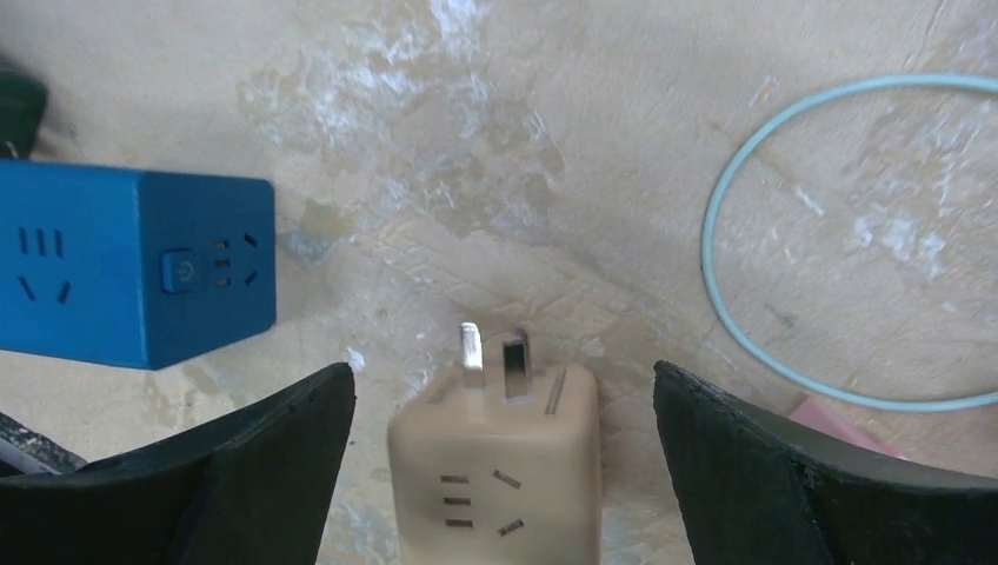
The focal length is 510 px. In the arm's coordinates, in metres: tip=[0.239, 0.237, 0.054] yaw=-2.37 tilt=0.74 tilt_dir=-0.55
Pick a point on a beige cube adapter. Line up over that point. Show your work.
Beige cube adapter: pixel (493, 436)
Going straight down, the gripper lands at: (501, 379)
Offset right in the image ≈ 0.003 m
Offset up in the image ≈ -0.008 m
Image right, in the arm's axes = (cos(yaw), sin(yaw)) = (cos(-2.37), sin(-2.37)) = (-0.717, -0.697)
Image up, in the arm's axes = (-sin(yaw), cos(yaw)) = (0.697, -0.717)
Move = offset right × image right + offset up × image up = 0.003 × (-0.717, -0.697) + (-0.008) × (0.697, -0.717) = (-0.008, 0.004) m
Goal = tip + move = (0.239, 0.237) + (-0.008, 0.004) = (0.231, 0.241) m
Length of the move = √((-0.008)² + 0.004²) = 0.009 m
Lined up to begin with (within 0.02 m)? 0.009 < 0.02, so yes
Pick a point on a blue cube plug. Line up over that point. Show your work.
Blue cube plug: pixel (140, 285)
Going straight down, the gripper lands at: (501, 379)
Offset right in the image ≈ -0.098 m
Offset up in the image ≈ 0.027 m
Image right, in the arm's axes = (cos(yaw), sin(yaw)) = (cos(-2.37), sin(-2.37)) = (-0.717, -0.697)
Image up, in the arm's axes = (-sin(yaw), cos(yaw)) = (0.697, -0.717)
Move = offset right × image right + offset up × image up = -0.098 × (-0.717, -0.697) + 0.027 × (0.697, -0.717) = (0.089, 0.049) m
Goal = tip + move = (0.239, 0.237) + (0.089, 0.049) = (0.328, 0.286) m
Length of the move = √(0.089² + 0.049²) = 0.102 m
Lined up to begin with (within 0.02 m)? 0.102 ≥ 0.02, so no
